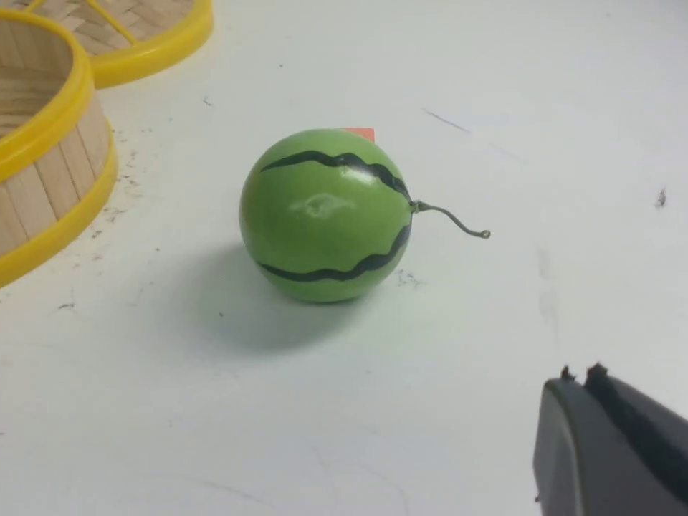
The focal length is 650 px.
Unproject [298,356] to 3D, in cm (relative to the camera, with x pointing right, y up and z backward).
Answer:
(-2.0, -4.2, -27.7)

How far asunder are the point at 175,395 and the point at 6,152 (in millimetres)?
136

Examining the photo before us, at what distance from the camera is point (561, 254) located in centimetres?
32.3

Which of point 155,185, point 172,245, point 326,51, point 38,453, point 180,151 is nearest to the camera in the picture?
point 38,453

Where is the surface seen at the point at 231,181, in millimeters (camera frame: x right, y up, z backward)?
(-66, 45, -378)

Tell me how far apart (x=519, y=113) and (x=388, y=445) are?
264mm

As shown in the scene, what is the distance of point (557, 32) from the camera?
0.519 m

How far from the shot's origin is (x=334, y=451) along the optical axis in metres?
0.242

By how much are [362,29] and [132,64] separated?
187 mm

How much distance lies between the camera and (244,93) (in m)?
0.459

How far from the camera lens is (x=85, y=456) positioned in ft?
0.799

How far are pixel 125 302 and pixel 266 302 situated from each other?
0.067 meters

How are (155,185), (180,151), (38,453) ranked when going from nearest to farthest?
(38,453) < (155,185) < (180,151)

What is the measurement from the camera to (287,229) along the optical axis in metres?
0.256

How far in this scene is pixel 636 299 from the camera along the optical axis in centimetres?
29.7

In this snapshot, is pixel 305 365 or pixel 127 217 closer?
pixel 305 365

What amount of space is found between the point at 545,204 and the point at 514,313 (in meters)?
0.086

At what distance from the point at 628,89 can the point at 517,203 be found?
6.17 inches

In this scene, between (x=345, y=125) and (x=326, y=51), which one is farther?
(x=326, y=51)

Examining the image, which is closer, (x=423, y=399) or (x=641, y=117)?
(x=423, y=399)

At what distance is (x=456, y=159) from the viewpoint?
0.389 m

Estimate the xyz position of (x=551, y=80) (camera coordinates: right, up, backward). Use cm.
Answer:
(14.4, 12.3, -46.0)

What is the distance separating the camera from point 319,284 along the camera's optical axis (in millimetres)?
269
